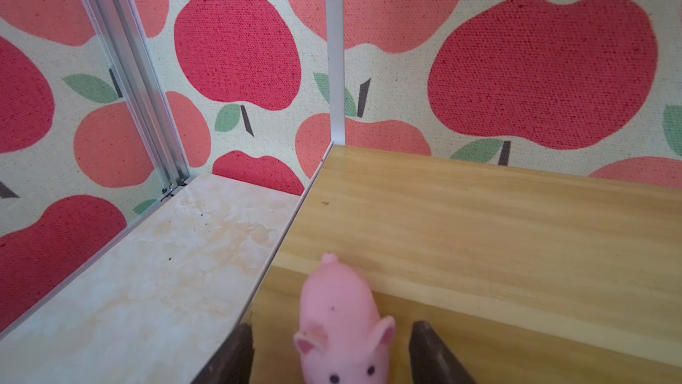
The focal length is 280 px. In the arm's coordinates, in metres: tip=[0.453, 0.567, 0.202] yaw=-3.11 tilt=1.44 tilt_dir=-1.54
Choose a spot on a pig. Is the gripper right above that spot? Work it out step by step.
Pig: at (341, 342)
Where the gripper would land: (327, 336)
Gap right in the picture: about 0.005 m
Gap up in the picture: about -0.005 m
Picture right, in the arm's axes = (cos(yaw), sin(yaw)) = (cos(-3.11), sin(-3.11)) = (-1.000, -0.032)
Picture up, in the arm's axes = (-sin(yaw), cos(yaw)) = (0.032, -1.000)
Move = gap right * picture right + gap up * picture up = 0.005 * (-1.000, -0.032) + (-0.005) * (0.032, -1.000) = (-0.005, 0.005) m
New position = tip + move = (0.453, 0.567) + (-0.005, 0.005) = (0.448, 0.572) m
Distance to move = sqrt((-0.005)^2 + 0.005^2) = 0.007 m
Lined up (within 0.02 m)? 0.007 < 0.02, so yes
